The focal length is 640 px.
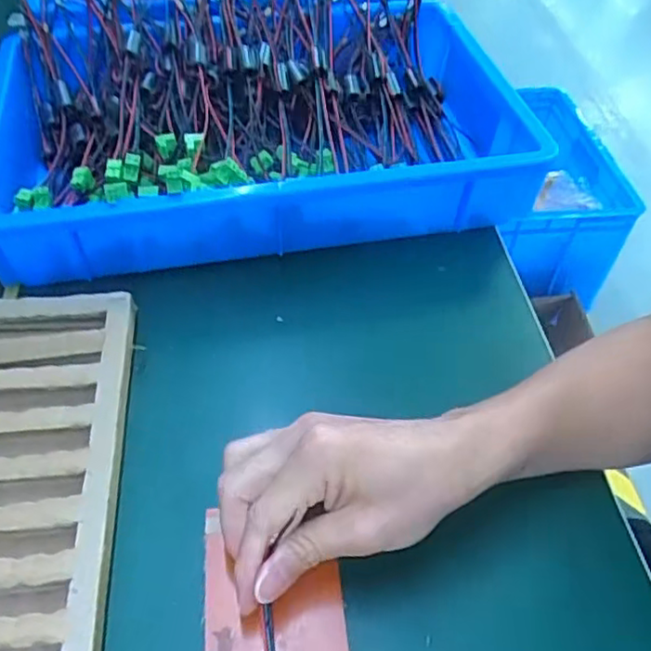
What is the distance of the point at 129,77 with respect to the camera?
0.582 m

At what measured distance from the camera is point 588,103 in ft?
6.807

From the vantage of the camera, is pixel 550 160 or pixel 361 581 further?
pixel 550 160

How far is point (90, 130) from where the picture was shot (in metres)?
0.572

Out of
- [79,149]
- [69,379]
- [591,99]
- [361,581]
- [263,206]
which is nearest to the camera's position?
[361,581]

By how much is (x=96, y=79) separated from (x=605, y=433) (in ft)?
1.790

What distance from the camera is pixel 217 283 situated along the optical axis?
48.3 cm

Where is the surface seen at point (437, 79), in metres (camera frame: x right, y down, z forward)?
(0.114, -0.249, 0.663)

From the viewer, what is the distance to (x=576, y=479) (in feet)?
1.239

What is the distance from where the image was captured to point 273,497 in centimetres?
30.7

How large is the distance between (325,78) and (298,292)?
0.230 metres

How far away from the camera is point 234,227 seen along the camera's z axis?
1.581 ft

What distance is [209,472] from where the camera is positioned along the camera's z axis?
403mm

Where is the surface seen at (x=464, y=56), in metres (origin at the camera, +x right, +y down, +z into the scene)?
(0.131, -0.254, 0.619)

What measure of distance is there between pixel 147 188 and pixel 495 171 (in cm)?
26.7

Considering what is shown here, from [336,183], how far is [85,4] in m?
0.352

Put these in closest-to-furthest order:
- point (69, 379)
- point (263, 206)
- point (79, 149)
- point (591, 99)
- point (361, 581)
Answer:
point (361, 581) < point (69, 379) < point (263, 206) < point (79, 149) < point (591, 99)

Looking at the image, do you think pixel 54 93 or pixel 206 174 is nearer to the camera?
pixel 206 174

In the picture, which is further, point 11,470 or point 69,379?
point 69,379

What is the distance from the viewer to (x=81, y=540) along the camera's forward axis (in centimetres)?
34.0

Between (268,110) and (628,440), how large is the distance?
41.4cm

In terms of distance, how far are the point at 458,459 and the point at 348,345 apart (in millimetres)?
178

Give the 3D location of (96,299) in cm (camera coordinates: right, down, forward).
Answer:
(-16.4, -1.9, 45.6)
